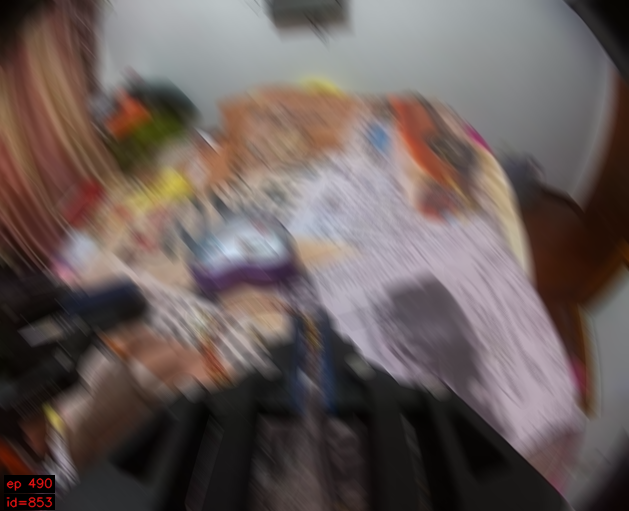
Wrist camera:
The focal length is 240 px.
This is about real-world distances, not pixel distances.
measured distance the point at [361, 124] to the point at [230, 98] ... 122 centimetres
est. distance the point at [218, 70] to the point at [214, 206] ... 141 centimetres
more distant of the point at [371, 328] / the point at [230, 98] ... the point at [230, 98]
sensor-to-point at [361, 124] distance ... 51 centimetres
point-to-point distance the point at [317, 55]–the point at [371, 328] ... 141 centimetres
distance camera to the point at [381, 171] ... 38 centimetres
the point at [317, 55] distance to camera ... 98 centimetres
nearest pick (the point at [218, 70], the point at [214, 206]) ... the point at [214, 206]
